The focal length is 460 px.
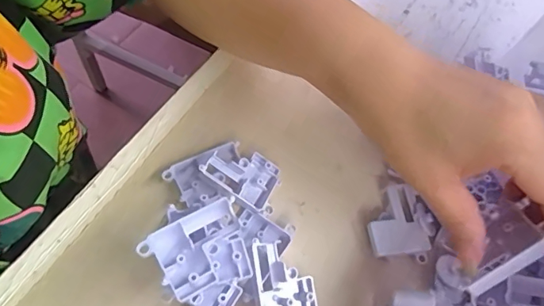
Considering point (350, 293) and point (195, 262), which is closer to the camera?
point (195, 262)

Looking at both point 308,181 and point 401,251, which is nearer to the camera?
point 401,251

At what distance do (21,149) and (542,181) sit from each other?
0.839 feet

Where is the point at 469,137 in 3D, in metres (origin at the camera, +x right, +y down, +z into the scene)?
(0.089, -0.007, 0.208)

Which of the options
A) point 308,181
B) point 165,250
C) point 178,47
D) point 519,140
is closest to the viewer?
point 519,140

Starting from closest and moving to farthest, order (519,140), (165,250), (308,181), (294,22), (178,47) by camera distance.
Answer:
1. (519,140)
2. (165,250)
3. (294,22)
4. (308,181)
5. (178,47)

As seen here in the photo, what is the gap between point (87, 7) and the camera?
0.319 meters

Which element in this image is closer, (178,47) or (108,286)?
(108,286)

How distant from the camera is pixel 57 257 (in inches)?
10.93

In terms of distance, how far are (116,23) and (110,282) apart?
1100 millimetres

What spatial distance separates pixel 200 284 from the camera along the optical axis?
0.229 m

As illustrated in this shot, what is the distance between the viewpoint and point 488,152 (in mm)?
208

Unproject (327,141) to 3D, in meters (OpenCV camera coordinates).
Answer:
(0.039, -0.008, 0.329)

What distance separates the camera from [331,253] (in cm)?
29.1

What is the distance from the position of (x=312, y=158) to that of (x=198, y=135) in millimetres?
81

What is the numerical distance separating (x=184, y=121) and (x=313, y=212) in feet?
0.369

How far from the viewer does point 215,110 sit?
1.106 feet

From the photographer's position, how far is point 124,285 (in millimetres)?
270

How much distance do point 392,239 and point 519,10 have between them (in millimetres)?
257

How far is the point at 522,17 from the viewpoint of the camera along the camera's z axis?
1.309ft

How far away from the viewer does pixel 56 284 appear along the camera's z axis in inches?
10.62

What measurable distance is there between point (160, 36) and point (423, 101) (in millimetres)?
1114

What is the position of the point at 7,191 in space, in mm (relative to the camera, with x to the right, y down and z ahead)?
(-143, 21, 251)
